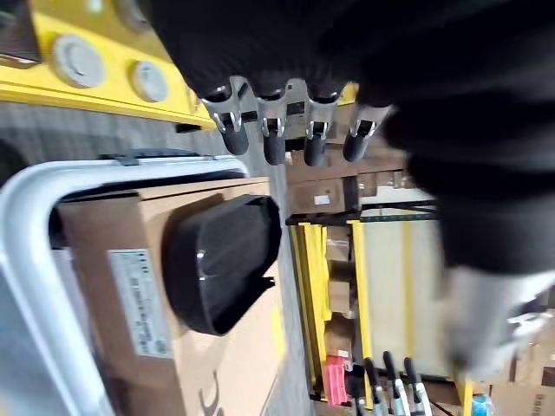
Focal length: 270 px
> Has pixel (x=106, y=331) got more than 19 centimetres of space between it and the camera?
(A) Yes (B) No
A
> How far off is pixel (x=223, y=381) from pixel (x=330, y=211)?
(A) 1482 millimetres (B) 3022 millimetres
A
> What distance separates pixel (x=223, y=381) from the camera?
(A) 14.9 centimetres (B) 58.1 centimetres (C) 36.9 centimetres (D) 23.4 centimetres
C
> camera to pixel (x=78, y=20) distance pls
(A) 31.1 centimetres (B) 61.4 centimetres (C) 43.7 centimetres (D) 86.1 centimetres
C
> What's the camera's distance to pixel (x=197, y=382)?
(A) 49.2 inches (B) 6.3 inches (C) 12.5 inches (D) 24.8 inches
C
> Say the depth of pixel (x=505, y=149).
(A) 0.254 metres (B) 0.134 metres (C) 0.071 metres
C
